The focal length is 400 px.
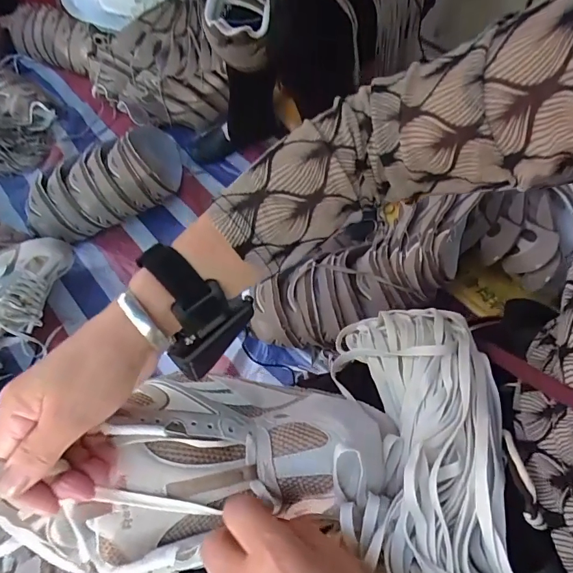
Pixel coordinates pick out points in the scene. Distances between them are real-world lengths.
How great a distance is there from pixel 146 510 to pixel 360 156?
0.927ft

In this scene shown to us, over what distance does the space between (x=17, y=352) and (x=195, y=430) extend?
0.765 m

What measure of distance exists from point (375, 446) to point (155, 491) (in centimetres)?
16.0

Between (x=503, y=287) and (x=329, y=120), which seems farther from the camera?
(x=503, y=287)

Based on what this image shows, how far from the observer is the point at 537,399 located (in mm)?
263

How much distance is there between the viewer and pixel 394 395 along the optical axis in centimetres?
33.4

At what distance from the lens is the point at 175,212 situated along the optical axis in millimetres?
1080

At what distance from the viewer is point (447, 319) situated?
0.384m

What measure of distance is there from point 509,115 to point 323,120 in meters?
0.115

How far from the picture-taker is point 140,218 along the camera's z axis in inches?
42.45

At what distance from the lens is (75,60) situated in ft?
4.687

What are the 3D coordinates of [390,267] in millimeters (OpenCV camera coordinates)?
(197, -35, 757)

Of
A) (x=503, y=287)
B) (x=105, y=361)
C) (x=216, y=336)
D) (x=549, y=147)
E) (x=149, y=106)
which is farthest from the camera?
(x=149, y=106)

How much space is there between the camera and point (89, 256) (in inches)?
40.04

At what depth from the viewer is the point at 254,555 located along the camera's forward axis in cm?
21.6

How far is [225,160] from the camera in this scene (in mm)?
1237

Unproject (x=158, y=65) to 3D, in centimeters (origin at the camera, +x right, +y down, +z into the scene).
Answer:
(-37.2, -64.2, 116.2)

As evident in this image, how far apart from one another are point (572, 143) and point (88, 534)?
390 millimetres

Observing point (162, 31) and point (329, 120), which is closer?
point (329, 120)

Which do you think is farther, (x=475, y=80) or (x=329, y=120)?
(x=329, y=120)

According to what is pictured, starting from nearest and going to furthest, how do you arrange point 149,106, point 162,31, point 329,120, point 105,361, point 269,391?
point 105,361 < point 329,120 < point 269,391 < point 162,31 < point 149,106

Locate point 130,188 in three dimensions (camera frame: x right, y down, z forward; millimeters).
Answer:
(-394, -248, 1010)

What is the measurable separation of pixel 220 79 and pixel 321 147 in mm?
1154
